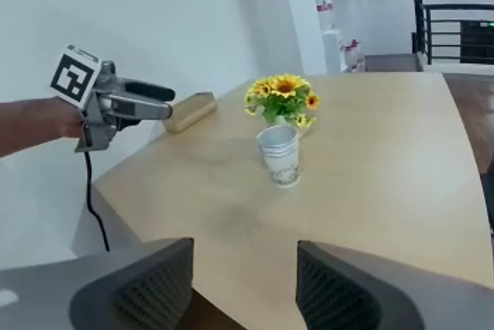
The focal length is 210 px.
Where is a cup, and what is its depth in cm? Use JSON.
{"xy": [280, 154], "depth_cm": 37.1}
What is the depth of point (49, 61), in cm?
55.5
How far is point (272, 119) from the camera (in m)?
0.52
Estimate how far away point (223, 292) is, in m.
0.26
